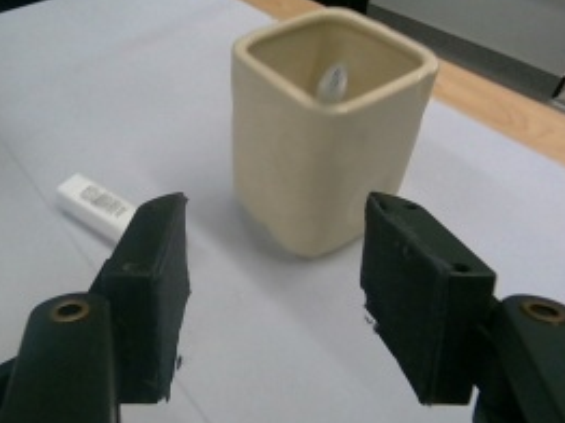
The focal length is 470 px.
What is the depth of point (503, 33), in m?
1.519
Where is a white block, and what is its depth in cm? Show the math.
Location: (93, 203)
Edge pixels: (83, 222), (103, 189)
Apparent size = √((103 - 83)² + (222 - 189)²) = 39 px
True size ≈ 2.3 cm
Distance from the camera = focal length · true size / apparent size = 470 · 2.3 / 39 = 27.7 cm
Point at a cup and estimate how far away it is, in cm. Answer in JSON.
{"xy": [328, 124], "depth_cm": 19.7}
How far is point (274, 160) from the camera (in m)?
0.235
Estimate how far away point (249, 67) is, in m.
0.220
